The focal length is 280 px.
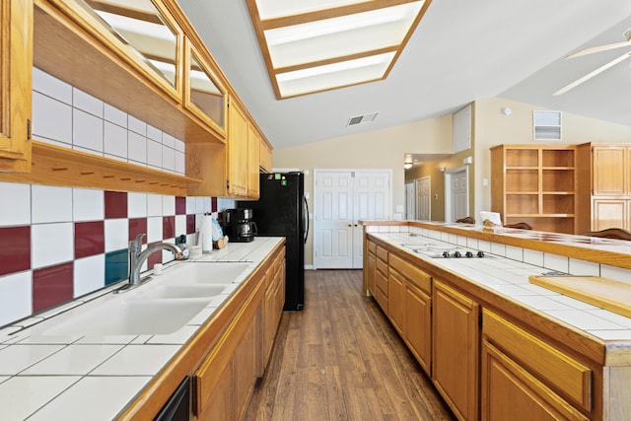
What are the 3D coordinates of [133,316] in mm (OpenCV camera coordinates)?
(-734, 429, 1146)

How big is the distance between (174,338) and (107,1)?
0.98m

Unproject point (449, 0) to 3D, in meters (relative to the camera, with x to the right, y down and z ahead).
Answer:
(1.05, -1.66, 2.24)

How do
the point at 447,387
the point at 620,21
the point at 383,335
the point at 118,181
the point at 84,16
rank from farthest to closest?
the point at 620,21, the point at 383,335, the point at 447,387, the point at 118,181, the point at 84,16

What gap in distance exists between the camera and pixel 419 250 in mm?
2299

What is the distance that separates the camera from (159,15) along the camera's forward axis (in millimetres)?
1090

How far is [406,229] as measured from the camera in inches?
156

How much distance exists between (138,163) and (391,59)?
270cm

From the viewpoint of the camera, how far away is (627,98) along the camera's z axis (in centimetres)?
446

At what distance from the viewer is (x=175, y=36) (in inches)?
47.8

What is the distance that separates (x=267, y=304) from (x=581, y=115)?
21.7ft

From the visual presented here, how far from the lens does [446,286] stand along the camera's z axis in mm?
1601

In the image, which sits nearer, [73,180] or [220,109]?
[73,180]

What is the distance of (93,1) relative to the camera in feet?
2.54

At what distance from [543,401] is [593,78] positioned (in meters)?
5.25

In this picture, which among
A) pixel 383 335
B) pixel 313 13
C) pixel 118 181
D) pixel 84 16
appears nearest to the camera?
pixel 84 16

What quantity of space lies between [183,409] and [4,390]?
0.34 metres

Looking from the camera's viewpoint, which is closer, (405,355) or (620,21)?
(405,355)

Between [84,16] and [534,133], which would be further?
[534,133]

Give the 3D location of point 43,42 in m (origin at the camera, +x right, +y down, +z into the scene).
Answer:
(-0.74, -0.46, 0.77)

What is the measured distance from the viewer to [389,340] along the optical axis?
2574 mm

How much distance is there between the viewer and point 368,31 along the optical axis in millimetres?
2596

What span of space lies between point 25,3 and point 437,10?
267 cm
